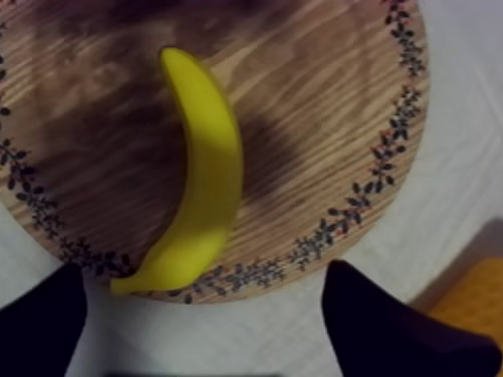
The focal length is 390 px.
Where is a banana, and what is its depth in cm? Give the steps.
Position in the image: (208, 180)
Endpoints: (165, 290), (212, 74)
Size in the image = √((212 - 165)² + (290 - 74)²) = 221 px
Physical size ≈ 12.4 cm
Distance = focal length · physical size / size in the image = 390 · 12.4 / 221 = 21.9 cm
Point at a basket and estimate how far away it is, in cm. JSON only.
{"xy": [484, 302], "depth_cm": 24.4}
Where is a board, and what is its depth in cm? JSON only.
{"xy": [72, 120], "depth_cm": 21.7}
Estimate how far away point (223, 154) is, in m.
0.202
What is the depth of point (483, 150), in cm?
26.7
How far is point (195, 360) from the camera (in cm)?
27.1
